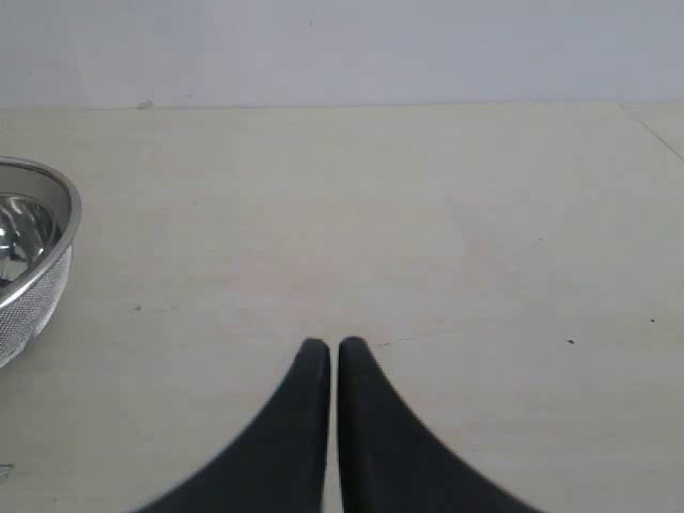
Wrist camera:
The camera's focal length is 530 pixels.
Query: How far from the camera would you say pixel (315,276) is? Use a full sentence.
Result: The distance from the camera to pixel (315,276) is 39.1 cm.
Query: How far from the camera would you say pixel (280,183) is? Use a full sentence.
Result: The distance from the camera to pixel (280,183) is 50.7 cm.
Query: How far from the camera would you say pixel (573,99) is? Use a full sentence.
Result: The distance from the camera to pixel (573,99) is 67.0 cm.
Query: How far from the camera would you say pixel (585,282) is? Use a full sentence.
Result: The distance from the camera to pixel (585,282) is 38.6 cm.
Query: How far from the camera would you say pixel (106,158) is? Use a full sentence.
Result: The distance from the camera to pixel (106,158) is 54.5 cm.
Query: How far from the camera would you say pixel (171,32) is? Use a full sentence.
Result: The distance from the camera to pixel (171,32) is 59.8 cm.
